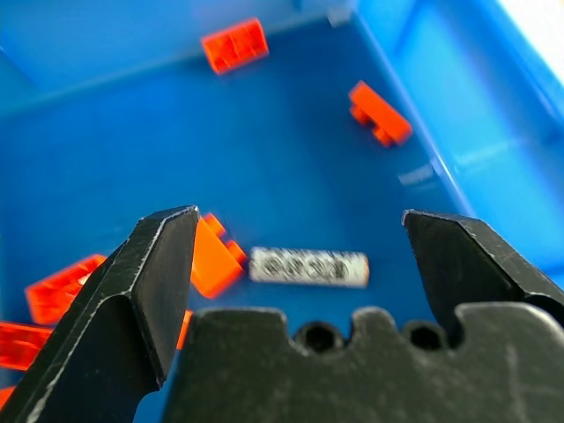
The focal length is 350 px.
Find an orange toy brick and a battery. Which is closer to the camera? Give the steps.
Orange toy brick: at (240, 44), depth ≈ 17.9 cm
Battery: at (273, 264), depth ≈ 13.8 cm
Comparison: 13.8 < 17.9
Closer to the camera: battery
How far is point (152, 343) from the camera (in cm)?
6.4
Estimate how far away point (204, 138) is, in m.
0.172
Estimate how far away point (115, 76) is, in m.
0.183
